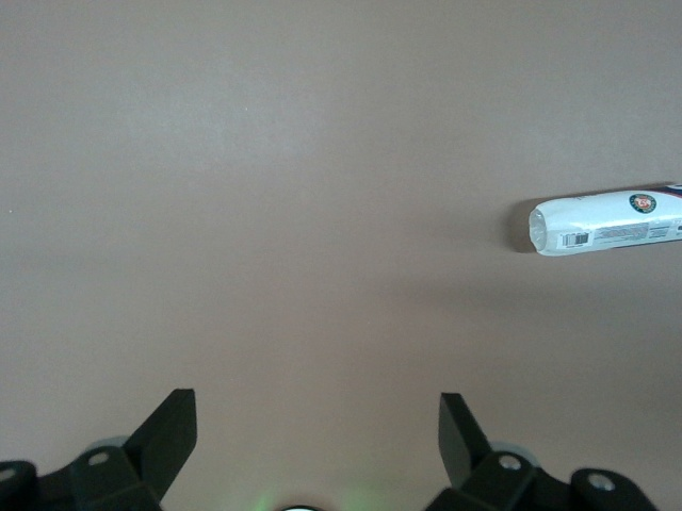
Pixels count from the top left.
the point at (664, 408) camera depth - 0.639 m
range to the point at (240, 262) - 0.612 m
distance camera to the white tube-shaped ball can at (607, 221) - 0.508 m
